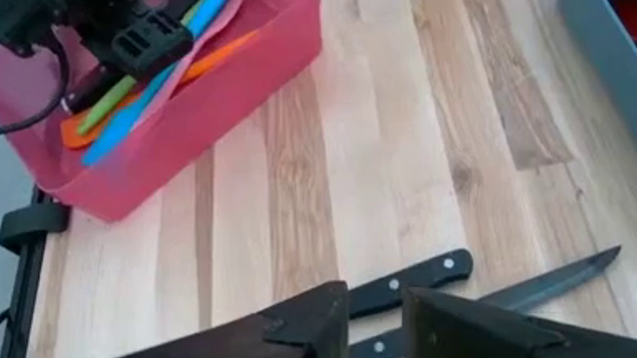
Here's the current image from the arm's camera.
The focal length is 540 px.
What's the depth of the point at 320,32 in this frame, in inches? About 17.7 inches
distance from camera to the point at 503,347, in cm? About 6.5 centimetres
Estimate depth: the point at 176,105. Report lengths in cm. About 38.5 centimetres
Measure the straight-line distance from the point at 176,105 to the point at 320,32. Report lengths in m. About 0.139 metres
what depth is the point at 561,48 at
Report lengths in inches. About 16.3 inches
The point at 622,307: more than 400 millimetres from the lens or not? Nope
